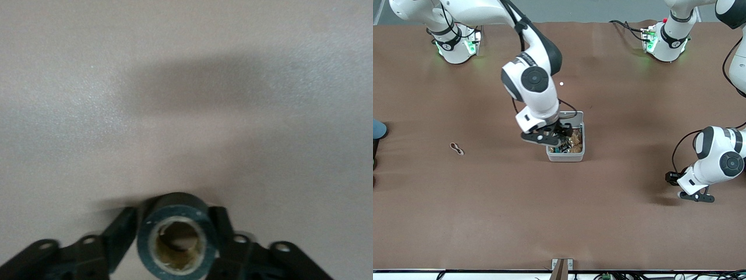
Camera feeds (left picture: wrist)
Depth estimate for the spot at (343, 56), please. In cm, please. 13.4 cm.
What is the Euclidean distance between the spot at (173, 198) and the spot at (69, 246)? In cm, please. 6.0 cm.
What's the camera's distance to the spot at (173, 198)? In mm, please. 138 mm.
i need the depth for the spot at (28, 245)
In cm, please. 15.0 cm.
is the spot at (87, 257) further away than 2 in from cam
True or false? True.
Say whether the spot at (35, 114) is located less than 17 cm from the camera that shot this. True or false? True.
